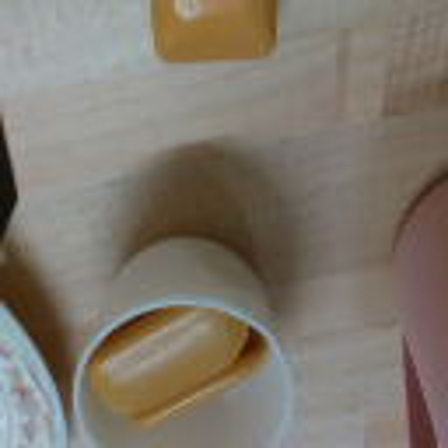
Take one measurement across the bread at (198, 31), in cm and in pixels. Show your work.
Real size ≈ 4.2 cm
Opposite edges: (155, 31), (274, 31)
Size in the image = 274 - 155 = 119 px
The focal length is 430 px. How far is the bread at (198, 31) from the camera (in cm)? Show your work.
Distance from the camera = focal length × real size / size in the image = 430 × 4.2 / 119 = 15.2 cm
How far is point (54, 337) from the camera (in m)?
0.253
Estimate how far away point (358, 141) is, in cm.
20.1
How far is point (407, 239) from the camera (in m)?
0.220
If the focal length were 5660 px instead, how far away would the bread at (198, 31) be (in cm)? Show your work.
Distance from the camera = focal length × real size / size in the image = 5660 × 4.2 / 119 = 199.8 cm
